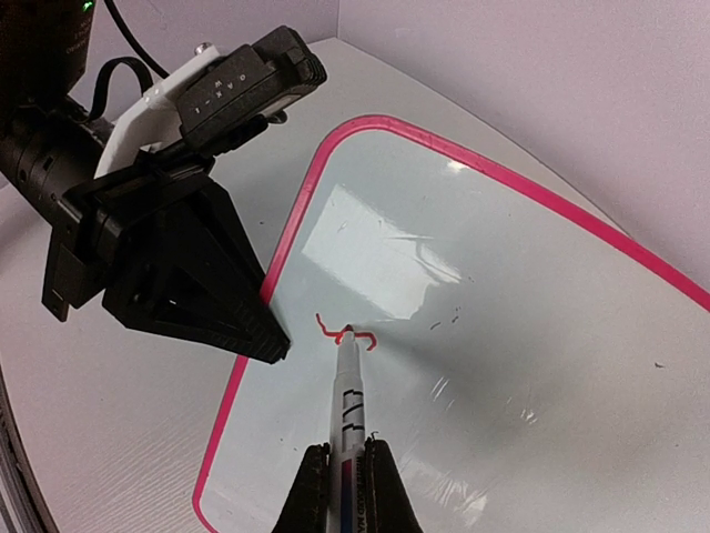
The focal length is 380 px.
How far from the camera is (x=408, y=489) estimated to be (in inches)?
6.63

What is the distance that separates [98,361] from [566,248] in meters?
0.38

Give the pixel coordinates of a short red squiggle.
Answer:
(338, 334)

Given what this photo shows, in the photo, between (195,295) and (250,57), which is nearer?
(250,57)

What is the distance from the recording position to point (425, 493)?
16.6 centimetres

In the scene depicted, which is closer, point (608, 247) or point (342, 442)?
point (342, 442)

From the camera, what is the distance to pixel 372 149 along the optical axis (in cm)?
15.4

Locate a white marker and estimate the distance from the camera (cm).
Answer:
[350, 389], 11.8 cm

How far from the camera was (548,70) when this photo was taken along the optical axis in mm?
434

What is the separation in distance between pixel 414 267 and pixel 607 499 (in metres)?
0.15

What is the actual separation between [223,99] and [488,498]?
0.698 feet

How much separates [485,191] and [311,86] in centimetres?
8.1

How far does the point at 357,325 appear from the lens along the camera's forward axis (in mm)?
165

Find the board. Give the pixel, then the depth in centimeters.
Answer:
(499,334), 14.8 centimeters

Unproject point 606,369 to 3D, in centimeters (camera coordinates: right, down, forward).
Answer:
(11.2, 4.5, 13.5)

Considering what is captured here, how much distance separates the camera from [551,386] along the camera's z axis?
0.14 metres

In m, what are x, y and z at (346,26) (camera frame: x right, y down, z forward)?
(-0.002, -0.494, 0.685)

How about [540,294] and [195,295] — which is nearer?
[540,294]

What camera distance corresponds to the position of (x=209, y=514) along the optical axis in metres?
0.22

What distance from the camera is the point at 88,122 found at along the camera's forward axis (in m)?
0.14
